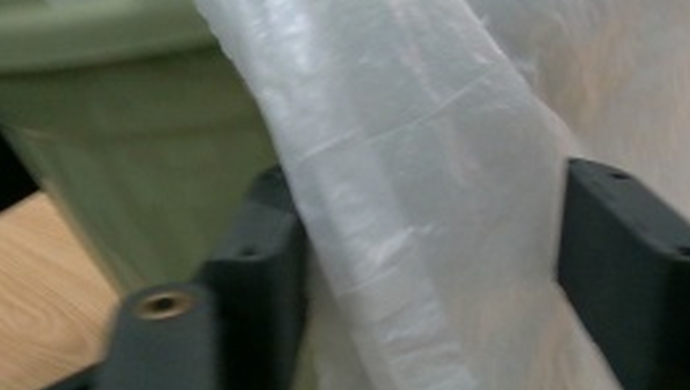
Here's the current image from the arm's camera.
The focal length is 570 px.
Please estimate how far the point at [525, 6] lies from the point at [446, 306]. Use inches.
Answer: My estimate is 3 in.
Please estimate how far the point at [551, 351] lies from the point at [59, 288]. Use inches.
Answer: My estimate is 14 in.
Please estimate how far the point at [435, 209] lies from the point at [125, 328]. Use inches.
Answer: My estimate is 2 in.
